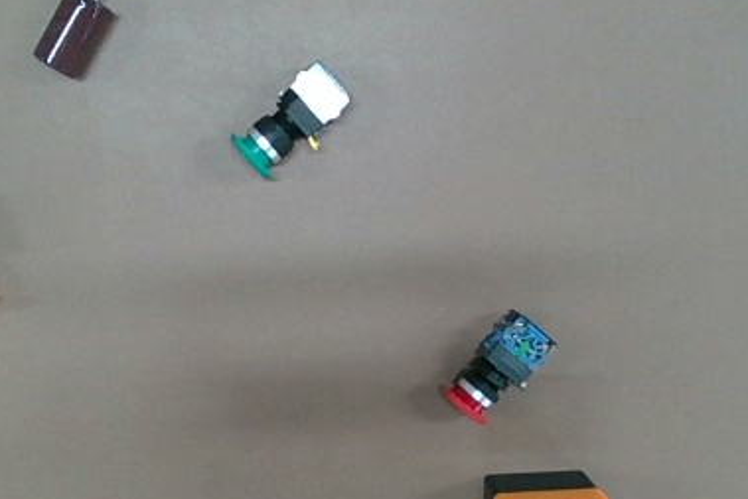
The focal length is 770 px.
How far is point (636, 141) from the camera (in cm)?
52.4
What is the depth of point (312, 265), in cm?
53.7
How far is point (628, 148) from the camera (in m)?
0.525
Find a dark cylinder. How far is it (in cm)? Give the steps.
Location: (68, 44)
Edges: (52, 20), (97, 44)
Size in pixels = √((97 - 52)² + (44 - 20)²) = 51 px
Real size ≈ 3.0 cm
Distance from the camera = focal length · real size / size in pixels = 770 · 3.0 / 51 = 45.3 cm
